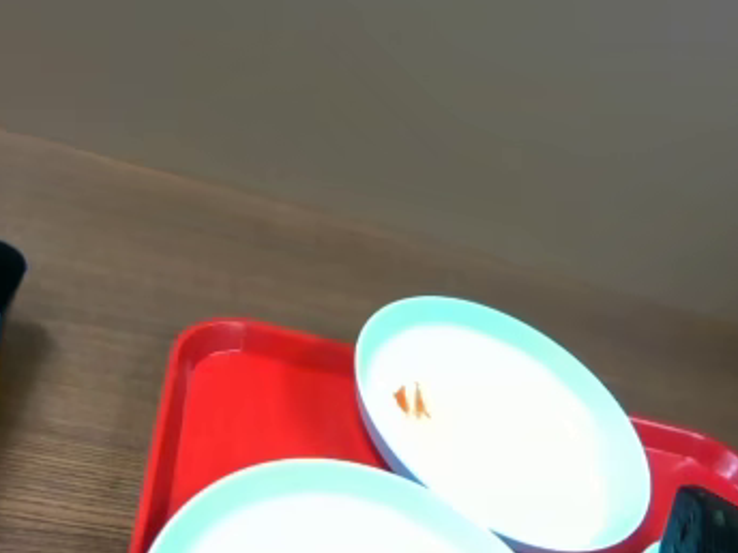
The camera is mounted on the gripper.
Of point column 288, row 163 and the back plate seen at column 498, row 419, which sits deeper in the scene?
point column 288, row 163
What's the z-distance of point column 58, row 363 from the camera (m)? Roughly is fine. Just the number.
0.35
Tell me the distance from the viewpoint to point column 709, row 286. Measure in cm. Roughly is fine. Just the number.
76
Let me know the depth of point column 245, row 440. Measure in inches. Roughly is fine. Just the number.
14
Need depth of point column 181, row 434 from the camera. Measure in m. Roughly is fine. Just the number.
0.34
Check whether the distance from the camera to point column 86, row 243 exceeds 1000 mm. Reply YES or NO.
NO
